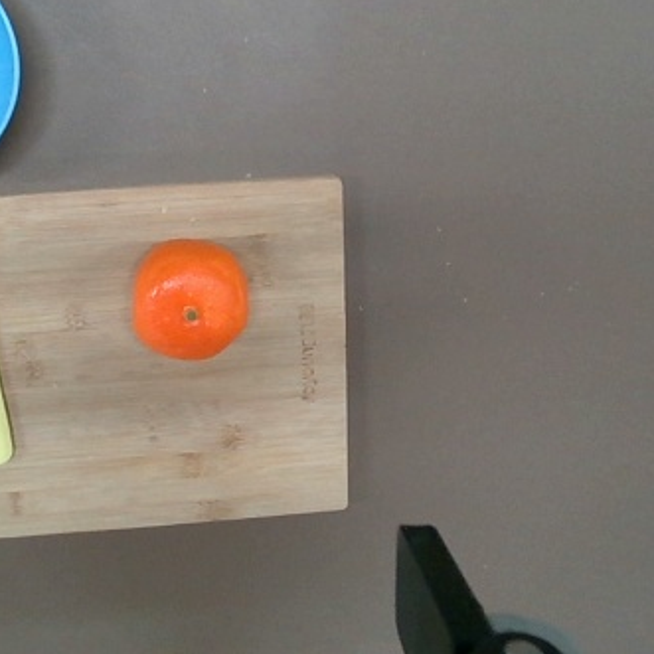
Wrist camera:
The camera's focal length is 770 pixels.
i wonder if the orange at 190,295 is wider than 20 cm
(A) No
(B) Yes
A

